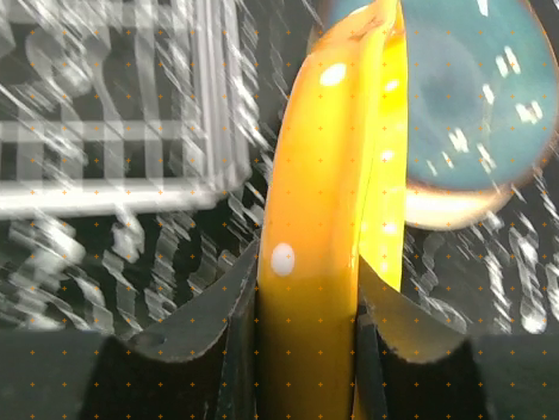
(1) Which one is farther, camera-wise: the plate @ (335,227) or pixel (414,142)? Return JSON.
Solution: {"result": "pixel (414,142)"}
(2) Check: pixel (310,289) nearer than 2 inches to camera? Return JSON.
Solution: {"result": false}
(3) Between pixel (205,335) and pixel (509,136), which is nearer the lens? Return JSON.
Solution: {"result": "pixel (205,335)"}
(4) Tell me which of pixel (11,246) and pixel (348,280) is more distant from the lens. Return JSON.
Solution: {"result": "pixel (11,246)"}
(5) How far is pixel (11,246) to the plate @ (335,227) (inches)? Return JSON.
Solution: {"result_in": 13.7}
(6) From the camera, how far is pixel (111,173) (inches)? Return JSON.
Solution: {"result_in": 15.7}
